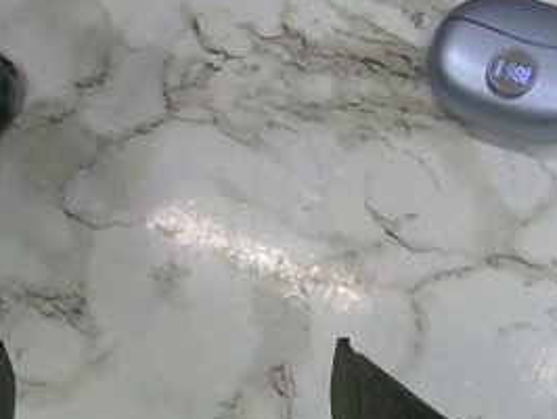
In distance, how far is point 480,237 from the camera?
308mm

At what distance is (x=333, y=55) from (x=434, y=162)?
60mm

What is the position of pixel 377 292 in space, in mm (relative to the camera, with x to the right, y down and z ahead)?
(36, 31, 309)

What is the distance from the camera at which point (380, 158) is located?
0.323 metres

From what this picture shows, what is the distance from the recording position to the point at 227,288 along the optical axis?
1.045 ft

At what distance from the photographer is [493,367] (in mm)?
295

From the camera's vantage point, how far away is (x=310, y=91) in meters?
0.335

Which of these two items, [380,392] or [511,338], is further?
[511,338]

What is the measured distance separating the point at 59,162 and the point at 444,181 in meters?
0.158

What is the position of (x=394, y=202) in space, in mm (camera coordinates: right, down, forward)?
(43, -2, 317)

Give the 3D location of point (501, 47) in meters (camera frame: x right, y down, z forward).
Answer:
(0.077, -0.056, 0.297)

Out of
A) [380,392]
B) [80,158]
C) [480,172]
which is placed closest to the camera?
[380,392]

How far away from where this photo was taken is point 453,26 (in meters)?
0.306

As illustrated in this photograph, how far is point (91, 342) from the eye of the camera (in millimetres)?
322

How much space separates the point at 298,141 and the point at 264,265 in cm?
5.1

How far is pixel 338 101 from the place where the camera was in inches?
13.06

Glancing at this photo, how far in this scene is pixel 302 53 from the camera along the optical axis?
13.38 inches

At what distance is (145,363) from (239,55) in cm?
13.2

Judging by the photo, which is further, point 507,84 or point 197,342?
point 197,342

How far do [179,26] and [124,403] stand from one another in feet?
0.523

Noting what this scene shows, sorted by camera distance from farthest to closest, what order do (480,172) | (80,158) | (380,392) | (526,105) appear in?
(80,158) → (480,172) → (526,105) → (380,392)

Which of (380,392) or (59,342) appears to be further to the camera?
(59,342)

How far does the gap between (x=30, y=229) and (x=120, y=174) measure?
1.77 inches
